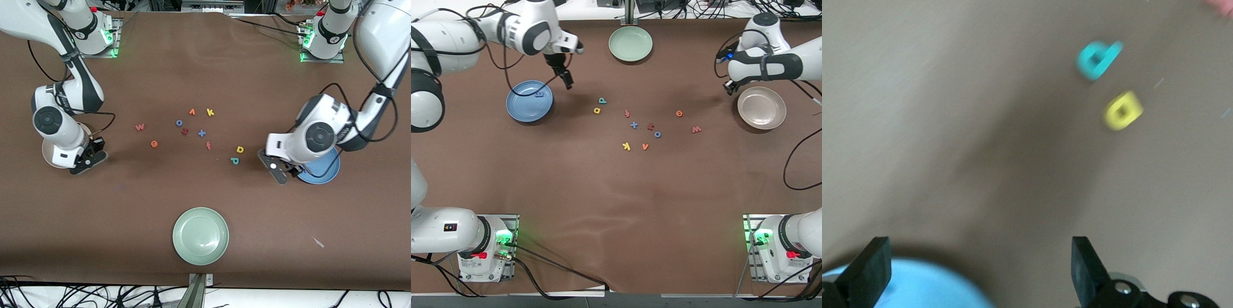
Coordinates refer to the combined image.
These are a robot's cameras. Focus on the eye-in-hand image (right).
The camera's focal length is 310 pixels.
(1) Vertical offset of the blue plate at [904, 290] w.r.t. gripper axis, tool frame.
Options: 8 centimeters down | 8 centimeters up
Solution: 8 centimeters down
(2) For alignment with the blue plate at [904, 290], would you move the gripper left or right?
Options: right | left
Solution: left
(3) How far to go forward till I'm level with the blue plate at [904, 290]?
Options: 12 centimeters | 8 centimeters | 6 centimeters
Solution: 8 centimeters
